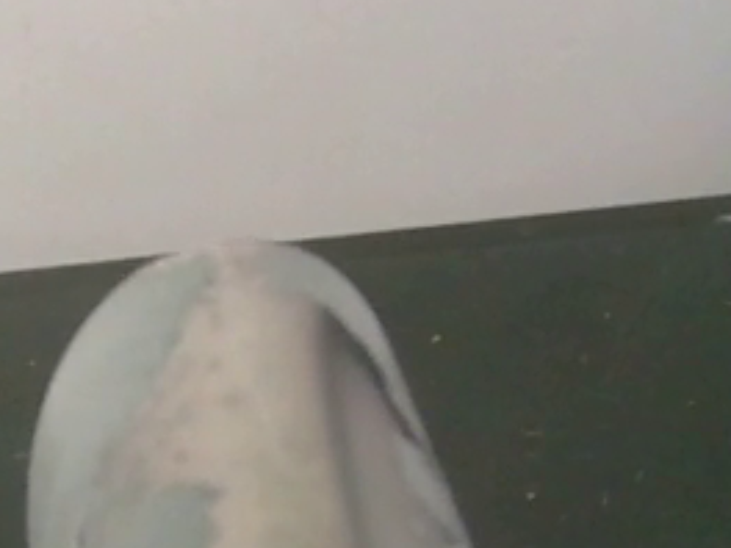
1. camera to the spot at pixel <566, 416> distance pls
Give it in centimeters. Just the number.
48.0
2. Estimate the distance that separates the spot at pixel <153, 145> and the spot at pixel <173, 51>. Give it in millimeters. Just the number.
46
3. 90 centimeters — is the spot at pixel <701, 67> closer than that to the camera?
yes
